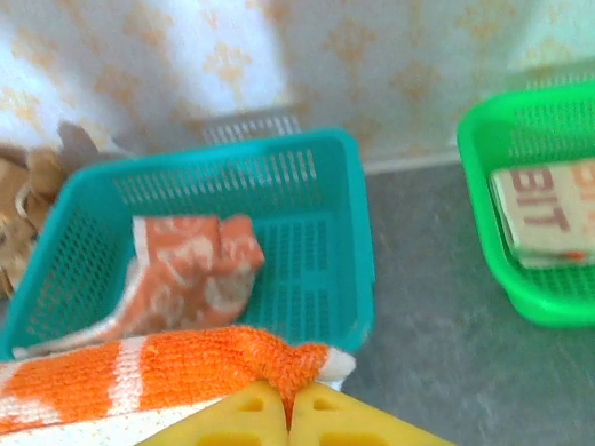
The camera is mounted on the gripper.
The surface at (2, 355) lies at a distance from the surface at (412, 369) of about 15.0 in.
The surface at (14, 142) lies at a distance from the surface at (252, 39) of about 15.0 in.
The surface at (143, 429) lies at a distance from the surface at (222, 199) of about 18.4 in.
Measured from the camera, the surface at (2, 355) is 15.7 in away.
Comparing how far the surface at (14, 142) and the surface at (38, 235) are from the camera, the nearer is the surface at (38, 235).
